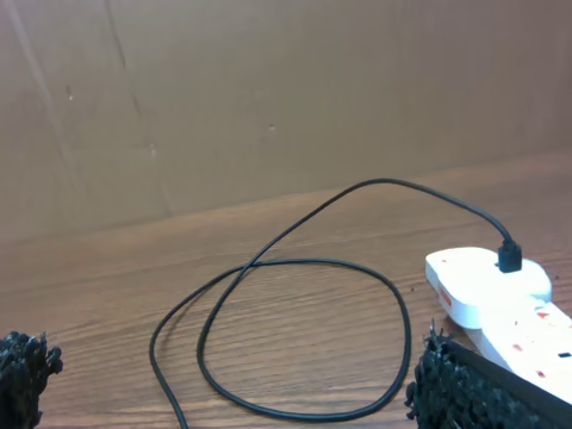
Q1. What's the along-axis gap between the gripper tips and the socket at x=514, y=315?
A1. 15.1 cm.

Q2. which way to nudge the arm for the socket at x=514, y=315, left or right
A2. Right.

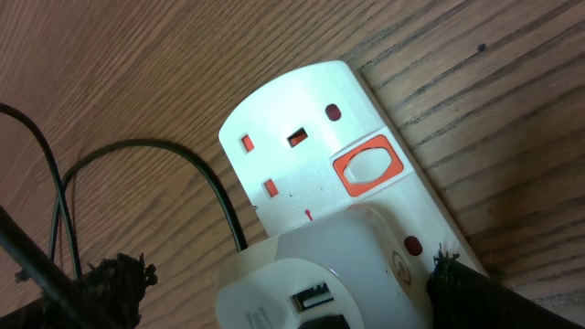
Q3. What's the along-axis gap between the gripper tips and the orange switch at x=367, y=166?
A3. 2.5 cm.

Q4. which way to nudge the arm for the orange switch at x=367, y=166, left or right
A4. Right.

